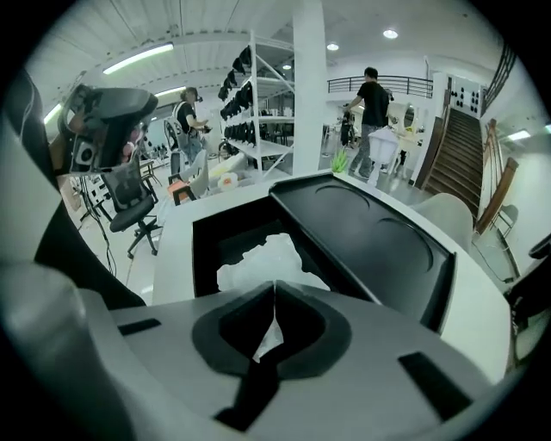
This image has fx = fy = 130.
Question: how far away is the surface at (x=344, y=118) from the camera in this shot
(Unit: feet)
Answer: 10.0 ft

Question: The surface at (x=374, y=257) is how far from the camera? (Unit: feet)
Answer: 0.3 ft

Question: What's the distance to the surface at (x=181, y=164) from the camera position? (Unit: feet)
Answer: 4.5 ft

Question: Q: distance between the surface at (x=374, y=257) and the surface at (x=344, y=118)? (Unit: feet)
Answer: 15.3 ft

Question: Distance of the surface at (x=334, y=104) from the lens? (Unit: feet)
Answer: 11.6 ft

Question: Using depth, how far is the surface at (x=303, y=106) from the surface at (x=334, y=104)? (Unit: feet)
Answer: 13.8 ft

